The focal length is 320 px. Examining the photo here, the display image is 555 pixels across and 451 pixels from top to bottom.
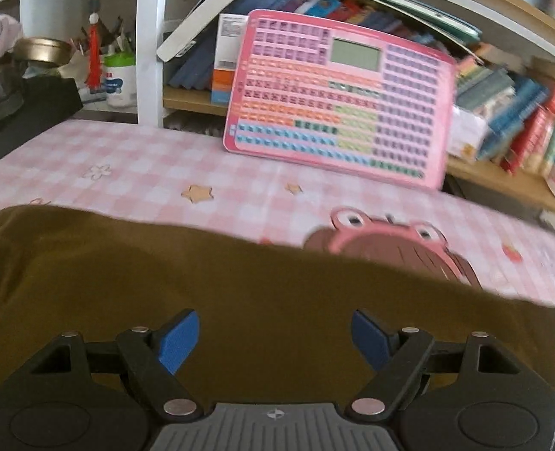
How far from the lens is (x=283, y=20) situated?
37.9cm

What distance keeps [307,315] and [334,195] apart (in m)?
0.206

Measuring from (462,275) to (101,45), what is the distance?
0.809m

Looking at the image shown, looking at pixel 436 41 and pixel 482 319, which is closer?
pixel 482 319

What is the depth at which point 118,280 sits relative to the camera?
7.56 inches

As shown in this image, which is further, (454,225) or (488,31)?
(488,31)

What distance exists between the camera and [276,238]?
29.5 cm

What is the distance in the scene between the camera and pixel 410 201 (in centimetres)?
39.2

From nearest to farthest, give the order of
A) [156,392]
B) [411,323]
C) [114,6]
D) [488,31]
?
1. [156,392]
2. [411,323]
3. [488,31]
4. [114,6]

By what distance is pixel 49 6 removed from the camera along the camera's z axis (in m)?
0.483

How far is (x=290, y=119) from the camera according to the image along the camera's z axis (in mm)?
407

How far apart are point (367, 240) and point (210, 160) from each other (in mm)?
219

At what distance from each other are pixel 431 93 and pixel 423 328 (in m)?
0.341

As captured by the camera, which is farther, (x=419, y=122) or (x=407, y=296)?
(x=419, y=122)

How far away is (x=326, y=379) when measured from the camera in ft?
0.581

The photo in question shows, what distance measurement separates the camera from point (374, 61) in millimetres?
387

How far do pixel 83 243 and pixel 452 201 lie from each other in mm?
455

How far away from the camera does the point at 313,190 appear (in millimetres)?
372

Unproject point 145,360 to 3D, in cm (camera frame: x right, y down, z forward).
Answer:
(-3.3, 3.4, 7.1)

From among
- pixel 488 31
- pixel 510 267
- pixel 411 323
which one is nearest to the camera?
pixel 411 323

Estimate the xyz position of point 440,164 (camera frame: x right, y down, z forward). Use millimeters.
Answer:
(233, -89, 411)

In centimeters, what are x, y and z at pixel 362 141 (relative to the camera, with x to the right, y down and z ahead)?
(11.5, -11.3, 41.0)

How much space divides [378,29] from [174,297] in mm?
454
